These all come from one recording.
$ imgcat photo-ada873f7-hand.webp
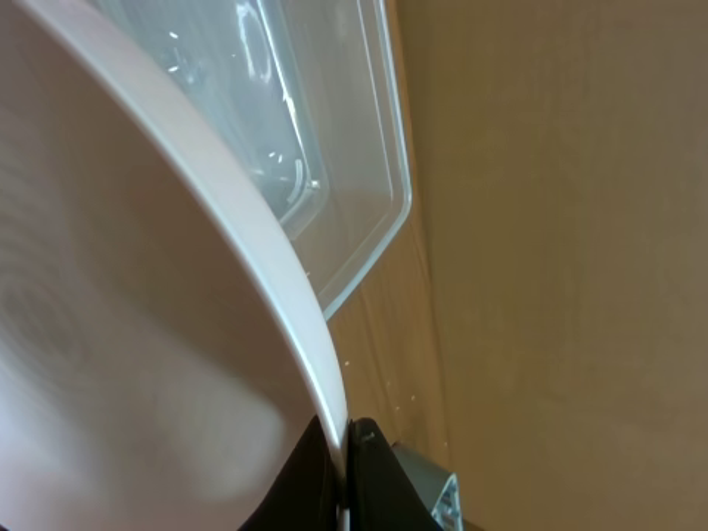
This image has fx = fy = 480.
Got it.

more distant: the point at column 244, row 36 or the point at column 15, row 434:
The point at column 244, row 36
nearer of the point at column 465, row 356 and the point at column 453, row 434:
The point at column 465, row 356
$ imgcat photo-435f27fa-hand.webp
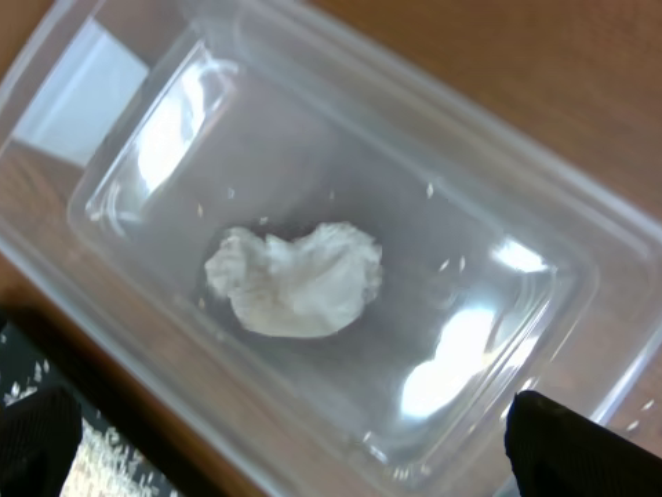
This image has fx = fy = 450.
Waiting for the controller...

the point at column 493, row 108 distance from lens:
0.299m
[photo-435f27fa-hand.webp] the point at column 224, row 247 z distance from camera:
0.308m
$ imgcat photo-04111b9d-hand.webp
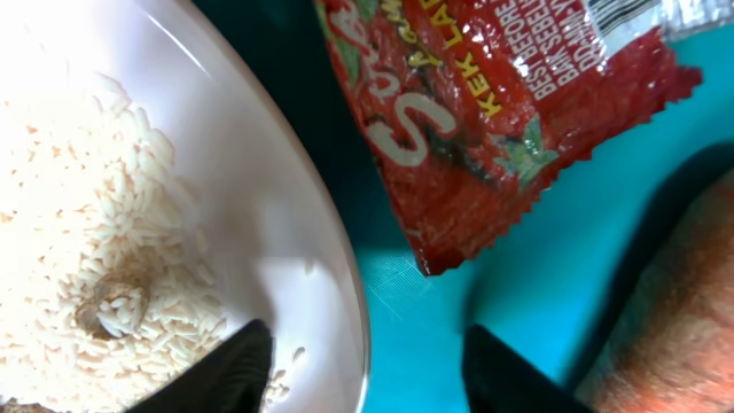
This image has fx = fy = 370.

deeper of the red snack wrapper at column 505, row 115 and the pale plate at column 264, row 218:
The pale plate
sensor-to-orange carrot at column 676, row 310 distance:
0.073m
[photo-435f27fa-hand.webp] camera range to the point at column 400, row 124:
0.302m
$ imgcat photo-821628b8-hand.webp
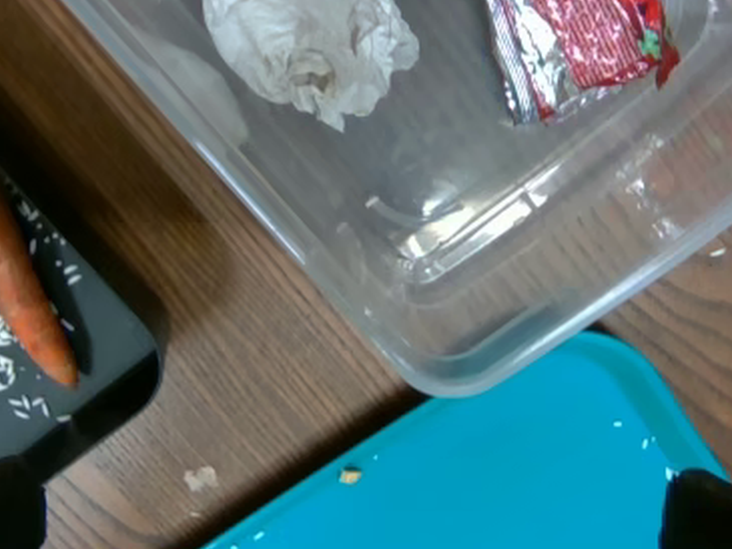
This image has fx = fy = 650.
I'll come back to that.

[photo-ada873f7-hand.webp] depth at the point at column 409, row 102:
0.576m
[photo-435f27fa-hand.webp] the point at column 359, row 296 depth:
0.296m
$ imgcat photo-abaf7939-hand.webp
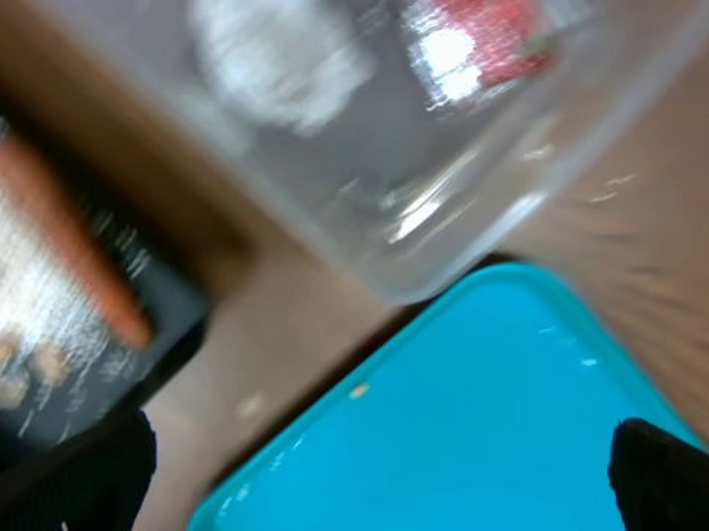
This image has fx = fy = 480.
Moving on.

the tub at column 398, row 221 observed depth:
0.278m
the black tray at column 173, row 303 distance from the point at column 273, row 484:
0.137m
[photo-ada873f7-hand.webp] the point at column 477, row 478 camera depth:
1.048m
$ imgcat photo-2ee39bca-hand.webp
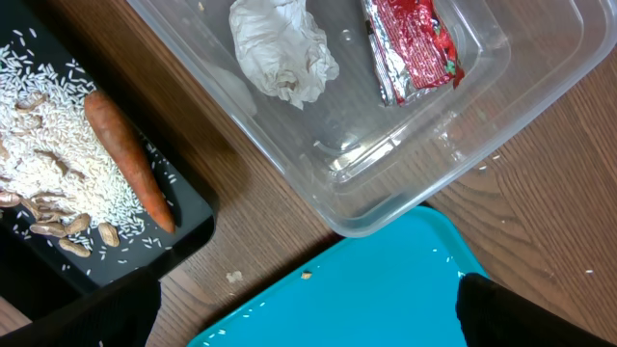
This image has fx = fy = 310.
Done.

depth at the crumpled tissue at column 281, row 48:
0.212m
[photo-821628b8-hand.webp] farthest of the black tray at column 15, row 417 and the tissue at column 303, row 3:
The black tray
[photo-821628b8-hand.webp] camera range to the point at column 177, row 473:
0.302m
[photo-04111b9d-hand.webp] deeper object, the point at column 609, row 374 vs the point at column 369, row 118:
The point at column 609, row 374
